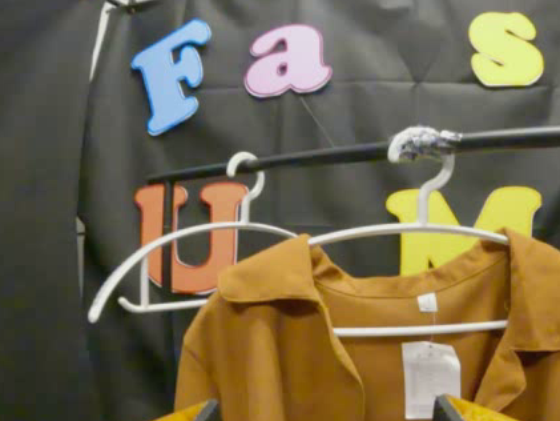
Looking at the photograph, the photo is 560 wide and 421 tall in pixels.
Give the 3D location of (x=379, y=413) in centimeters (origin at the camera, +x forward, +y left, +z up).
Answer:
(31.5, -8.0, -19.5)

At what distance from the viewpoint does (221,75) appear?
3.499 feet

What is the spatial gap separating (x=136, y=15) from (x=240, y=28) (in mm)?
447

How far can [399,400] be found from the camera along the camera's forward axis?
0.314 meters

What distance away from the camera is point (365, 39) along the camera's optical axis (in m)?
0.957

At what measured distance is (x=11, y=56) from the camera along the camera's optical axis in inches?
36.96

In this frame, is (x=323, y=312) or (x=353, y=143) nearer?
(x=323, y=312)

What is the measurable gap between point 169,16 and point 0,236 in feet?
2.872

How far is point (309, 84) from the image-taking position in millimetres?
977

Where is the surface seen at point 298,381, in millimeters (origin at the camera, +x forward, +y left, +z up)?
(301, -11, -148)

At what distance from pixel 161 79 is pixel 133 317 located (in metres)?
0.728

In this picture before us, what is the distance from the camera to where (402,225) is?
1.043ft

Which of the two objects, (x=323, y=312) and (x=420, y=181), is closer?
(x=323, y=312)

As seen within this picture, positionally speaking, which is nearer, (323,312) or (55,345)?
(323,312)

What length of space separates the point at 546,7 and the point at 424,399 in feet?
3.337

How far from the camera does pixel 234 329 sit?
310mm

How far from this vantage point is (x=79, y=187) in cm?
109.3

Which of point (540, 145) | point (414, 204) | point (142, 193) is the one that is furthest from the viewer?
point (142, 193)

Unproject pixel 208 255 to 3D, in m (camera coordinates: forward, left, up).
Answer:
(0.972, 0.168, -0.116)

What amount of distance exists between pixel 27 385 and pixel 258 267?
0.892 m

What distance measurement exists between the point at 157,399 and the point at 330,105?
0.935 metres

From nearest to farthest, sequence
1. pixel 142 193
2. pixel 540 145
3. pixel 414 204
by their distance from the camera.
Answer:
pixel 540 145
pixel 414 204
pixel 142 193

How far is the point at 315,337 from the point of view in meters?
0.297
